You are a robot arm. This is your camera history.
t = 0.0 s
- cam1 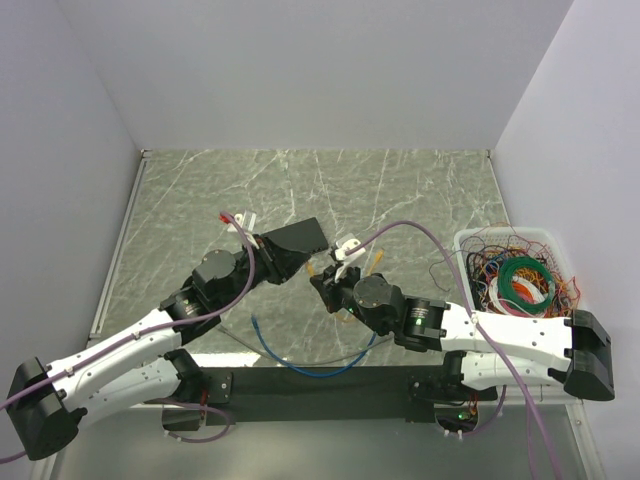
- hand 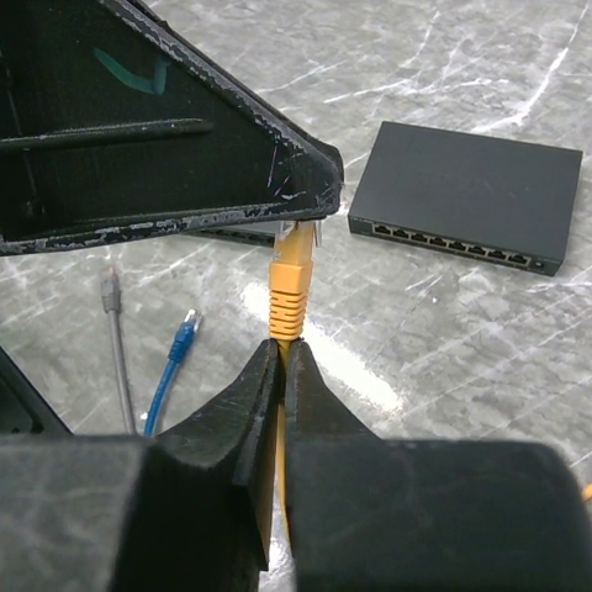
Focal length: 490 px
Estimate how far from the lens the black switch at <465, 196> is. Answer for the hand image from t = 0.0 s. 36.9 centimeters
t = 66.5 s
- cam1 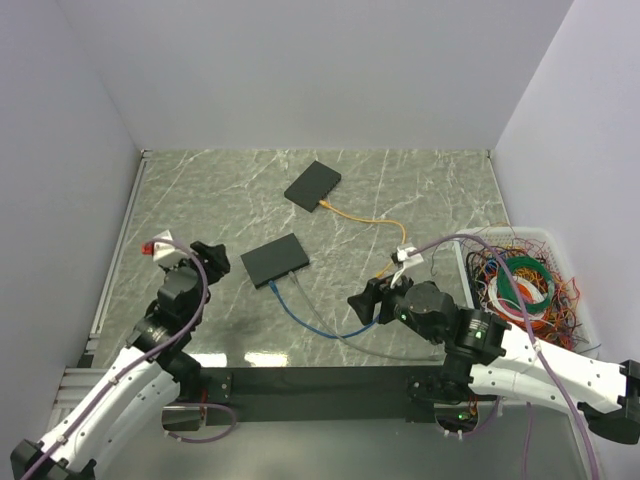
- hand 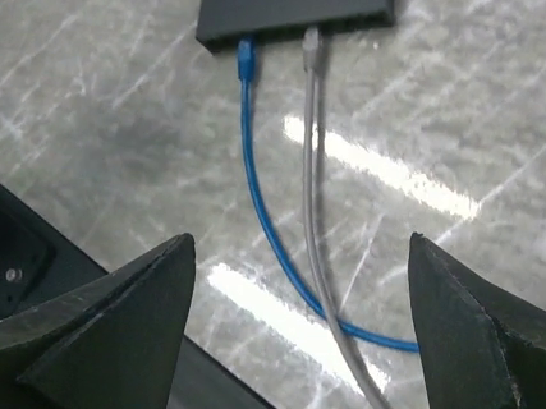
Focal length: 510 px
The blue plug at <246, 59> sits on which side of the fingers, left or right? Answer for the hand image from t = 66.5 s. left
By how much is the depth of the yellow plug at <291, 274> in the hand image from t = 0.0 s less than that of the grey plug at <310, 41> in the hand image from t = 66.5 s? 24.6 centimeters
